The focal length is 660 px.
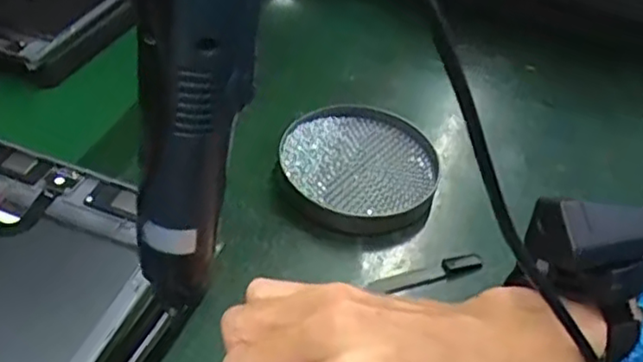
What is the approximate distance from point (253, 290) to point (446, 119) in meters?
0.285

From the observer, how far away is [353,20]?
648 millimetres

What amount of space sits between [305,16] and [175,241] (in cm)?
45.7

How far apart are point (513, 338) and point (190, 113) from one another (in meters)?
0.175

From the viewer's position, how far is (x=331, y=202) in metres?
0.456

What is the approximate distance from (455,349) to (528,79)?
384mm

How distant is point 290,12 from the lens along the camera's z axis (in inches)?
26.54

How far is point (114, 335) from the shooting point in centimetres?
31.1

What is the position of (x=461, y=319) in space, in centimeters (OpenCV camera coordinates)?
(6.2, 6.1, 29.3)

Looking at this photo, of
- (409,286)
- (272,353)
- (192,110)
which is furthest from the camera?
(409,286)

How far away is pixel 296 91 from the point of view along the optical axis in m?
0.716

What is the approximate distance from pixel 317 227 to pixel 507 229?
0.191 metres

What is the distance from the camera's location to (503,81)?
59.1 cm

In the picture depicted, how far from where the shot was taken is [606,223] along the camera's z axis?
294 mm

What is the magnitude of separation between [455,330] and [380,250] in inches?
6.05

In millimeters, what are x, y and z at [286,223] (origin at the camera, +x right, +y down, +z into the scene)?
(-23, 29, 442)

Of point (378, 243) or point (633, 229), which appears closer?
point (633, 229)

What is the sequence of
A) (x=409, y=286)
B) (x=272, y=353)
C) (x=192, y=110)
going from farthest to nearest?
(x=409, y=286) > (x=272, y=353) > (x=192, y=110)

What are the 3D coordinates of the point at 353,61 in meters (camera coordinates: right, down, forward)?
(0.033, -0.121, 0.666)

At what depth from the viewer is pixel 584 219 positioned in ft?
0.950

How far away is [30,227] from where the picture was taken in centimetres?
36.1

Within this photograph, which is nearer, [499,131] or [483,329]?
[483,329]

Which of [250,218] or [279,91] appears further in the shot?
[279,91]
